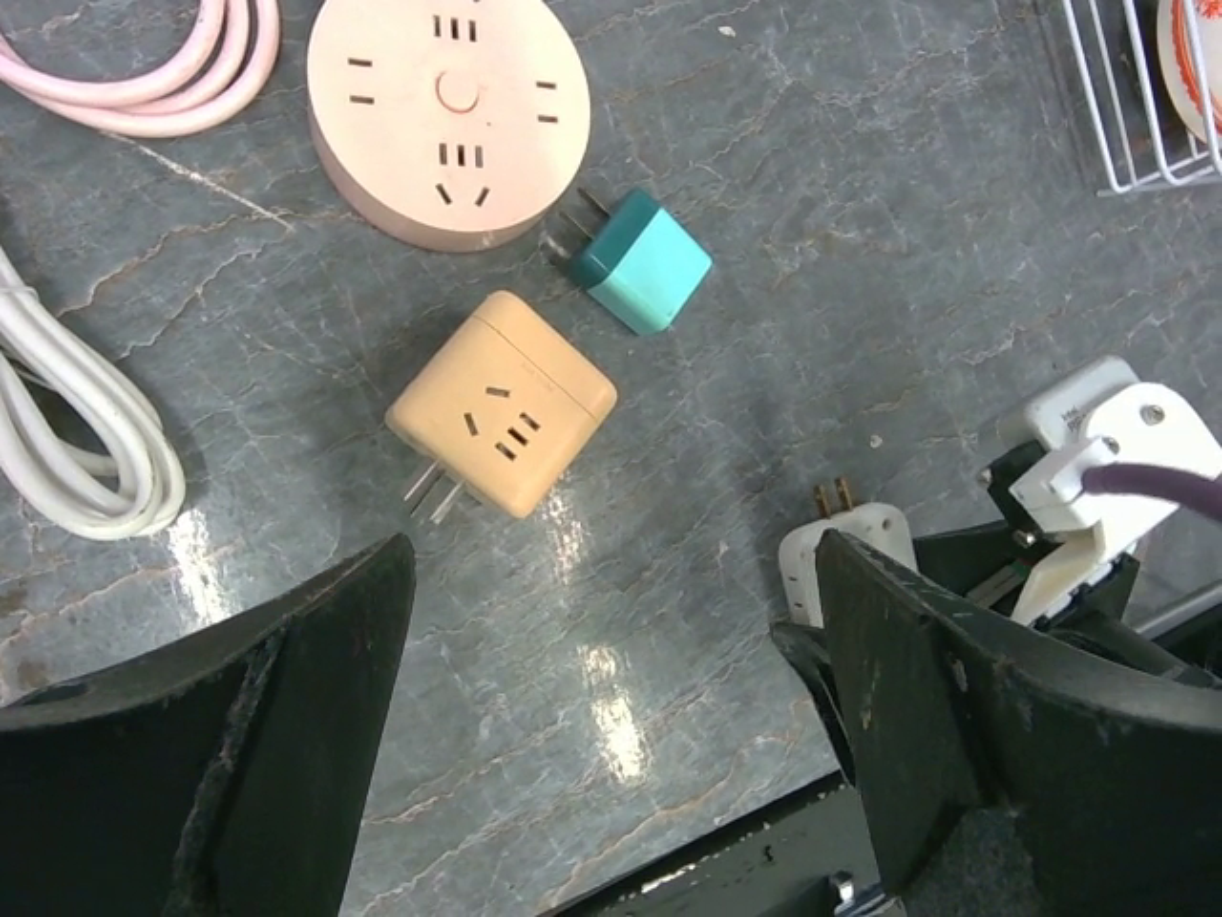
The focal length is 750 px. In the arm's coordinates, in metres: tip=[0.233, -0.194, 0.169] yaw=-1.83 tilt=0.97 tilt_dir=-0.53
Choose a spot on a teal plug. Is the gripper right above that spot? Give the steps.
Teal plug: pixel (644, 262)
Spot straight below the gripper: (472, 522)
Error right in the picture ~ 0.062 m
Error up in the picture ~ 0.101 m
Picture right, in the arm's axes = (cos(yaw), sin(yaw)) = (cos(-1.83), sin(-1.83)) = (-0.256, -0.967)
Picture up, in the arm's axes = (-sin(yaw), cos(yaw)) = (0.967, -0.256)
Move = error right * picture right + error up * picture up = 0.062 * (-0.256, -0.967) + 0.101 * (0.967, -0.256) = (0.082, -0.086) m
New position = tip + move = (0.233, -0.194) + (0.082, -0.086) = (0.315, -0.280) m
Distance to move = sqrt(0.082**2 + (-0.086)**2) = 0.119 m
Lined up (within 0.02 m)? 0.119 >= 0.02, so no
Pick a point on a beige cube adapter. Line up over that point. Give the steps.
Beige cube adapter: pixel (501, 404)
Spot straight below the gripper: (472, 522)
Error right in the picture ~ 0.000 m
Error up in the picture ~ 0.040 m
Picture right, in the arm's axes = (cos(yaw), sin(yaw)) = (cos(-1.83), sin(-1.83)) = (-0.256, -0.967)
Picture up, in the arm's axes = (-sin(yaw), cos(yaw)) = (0.967, -0.256)
Move = error right * picture right + error up * picture up = 0.000 * (-0.256, -0.967) + 0.040 * (0.967, -0.256) = (0.039, -0.010) m
New position = tip + move = (0.233, -0.194) + (0.039, -0.010) = (0.272, -0.204) m
Distance to move = sqrt(0.039**2 + (-0.010)**2) = 0.040 m
Already lined up (within 0.02 m)? 0.040 >= 0.02, so no
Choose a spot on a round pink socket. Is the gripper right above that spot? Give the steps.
Round pink socket: pixel (449, 106)
Spot straight below the gripper: (472, 522)
Error right in the picture ~ -0.014 m
Error up in the picture ~ 0.148 m
Picture right, in the arm's axes = (cos(yaw), sin(yaw)) = (cos(-1.83), sin(-1.83)) = (-0.256, -0.967)
Picture up, in the arm's axes = (-sin(yaw), cos(yaw)) = (0.967, -0.256)
Move = error right * picture right + error up * picture up = -0.014 * (-0.256, -0.967) + 0.148 * (0.967, -0.256) = (0.147, -0.024) m
New position = tip + move = (0.233, -0.194) + (0.147, -0.024) = (0.380, -0.218) m
Distance to move = sqrt(0.147**2 + (-0.024)**2) = 0.149 m
Lined up (within 0.02 m)? 0.149 >= 0.02, so no
